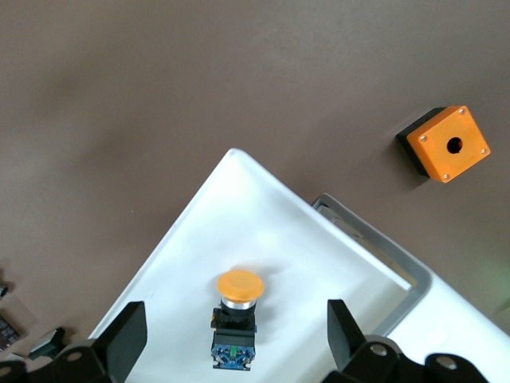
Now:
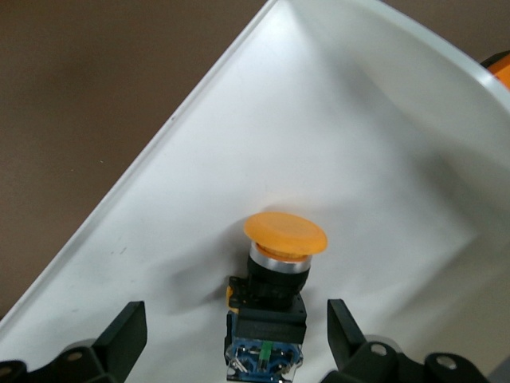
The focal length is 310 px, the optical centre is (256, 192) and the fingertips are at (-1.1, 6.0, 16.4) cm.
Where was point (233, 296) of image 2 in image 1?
[213, 321]
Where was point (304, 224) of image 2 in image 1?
[251, 279]
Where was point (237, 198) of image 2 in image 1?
[215, 263]
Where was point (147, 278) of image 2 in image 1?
[165, 310]
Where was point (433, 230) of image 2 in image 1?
[340, 275]
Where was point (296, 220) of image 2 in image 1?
[249, 275]
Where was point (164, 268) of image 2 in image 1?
[175, 304]
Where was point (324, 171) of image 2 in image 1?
[265, 244]
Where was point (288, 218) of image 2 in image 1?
[244, 274]
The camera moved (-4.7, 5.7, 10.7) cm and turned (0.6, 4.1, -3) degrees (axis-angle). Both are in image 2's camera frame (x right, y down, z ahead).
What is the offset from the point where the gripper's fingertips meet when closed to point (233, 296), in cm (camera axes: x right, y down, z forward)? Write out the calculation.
In image 1: (213, 321)
Lens distortion: small
Without the rotation = (213, 321) rotated by (-0.6, -4.1, 3) degrees = (183, 324)
Parallax in x = 183 - 233 = -50 px
Pixels from centre = 183 - 256 = -73 px
Depth = (focal length * move right - pixels from centre * move ahead) / parallax = (310 * (-4.7) - (-73) * 10.7) / (-50) = (-1457 - (-781.1)) / (-50) = -675.9 / (-50) = 13.5 cm
Right of the camera = (x - centre x) * depth / focal length = (233 - 256) * 13.5 / 310 = -1.0 cm
Down from the camera = (y - centre y) * depth / focal length = (296 - 192) * 13.5 / 310 = 4.5 cm
Offset = (right, down, depth) - fingertips = (-1.0, 4.5, 13.5) - (-1.1, 6.0, 16.4) = (0.1, -1.5, -2.9) cm
Between the fingers? maybe
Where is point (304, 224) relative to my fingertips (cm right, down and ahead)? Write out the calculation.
In image 1: (251, 279)
Lens distortion: small
Without the rotation = (251, 279) rotated by (-0.6, -4.1, 3) degrees = (224, 282)
Parallax in x = 224 - 304 = -80 px
Pixels from centre = 224 - 256 = -32 px
Depth = (focal length * move right - pixels from centre * move ahead) / parallax = (310 * (-4.7) - (-32) * 10.7) / (-80) = (-1457 - (-342.4)) / (-80) = -1114.6 / (-80) = 13.9 cm
Right of the camera = (x - centre x) * depth / focal length = (304 - 256) * 13.9 / 310 = 2.2 cm
Down from the camera = (y - centre y) * depth / focal length = (224 - 192) * 13.9 / 310 = 1.4 cm
Offset = (right, down, depth) - fingertips = (2.2, 1.4, 13.9) - (-1.1, 6.0, 16.4) = (3.3, -4.6, -2.5) cm
Between the fingers? no
